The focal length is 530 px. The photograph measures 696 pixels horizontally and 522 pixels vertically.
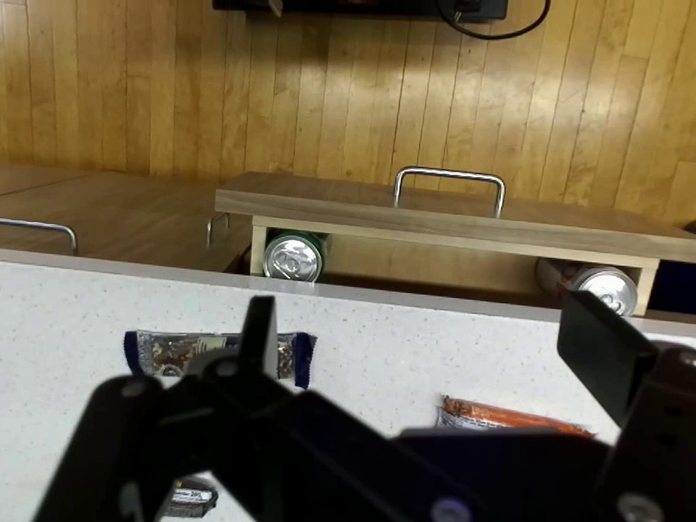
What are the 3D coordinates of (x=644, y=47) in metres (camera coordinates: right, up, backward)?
(0.640, 0.462, -1.177)

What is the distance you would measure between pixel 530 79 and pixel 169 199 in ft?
2.705

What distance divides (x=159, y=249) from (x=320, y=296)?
10.40 inches

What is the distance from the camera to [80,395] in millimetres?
461

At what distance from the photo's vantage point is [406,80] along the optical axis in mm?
1199

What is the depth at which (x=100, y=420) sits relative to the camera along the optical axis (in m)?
0.095

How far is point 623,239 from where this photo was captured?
469 millimetres

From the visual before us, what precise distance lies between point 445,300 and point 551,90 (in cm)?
92.7

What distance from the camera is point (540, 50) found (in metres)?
1.180

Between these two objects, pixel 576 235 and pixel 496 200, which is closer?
pixel 576 235

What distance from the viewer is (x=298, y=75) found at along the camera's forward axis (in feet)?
3.927

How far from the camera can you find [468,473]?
0.086 metres

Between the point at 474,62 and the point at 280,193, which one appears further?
the point at 474,62

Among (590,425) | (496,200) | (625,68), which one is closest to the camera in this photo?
(590,425)

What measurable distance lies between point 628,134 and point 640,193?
5.50 inches

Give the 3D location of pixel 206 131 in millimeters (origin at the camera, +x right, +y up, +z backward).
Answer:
(-334, 306, -1230)

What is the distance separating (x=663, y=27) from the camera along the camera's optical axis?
1.166 metres

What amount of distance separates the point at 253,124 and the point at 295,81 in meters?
0.138

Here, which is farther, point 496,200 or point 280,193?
point 496,200

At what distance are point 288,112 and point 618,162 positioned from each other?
76.3 cm

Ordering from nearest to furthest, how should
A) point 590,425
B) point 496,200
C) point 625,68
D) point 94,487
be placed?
point 94,487
point 590,425
point 496,200
point 625,68

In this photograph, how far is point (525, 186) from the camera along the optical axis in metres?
1.260

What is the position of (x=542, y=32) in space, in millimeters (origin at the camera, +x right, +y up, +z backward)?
(422, 498, -1171)
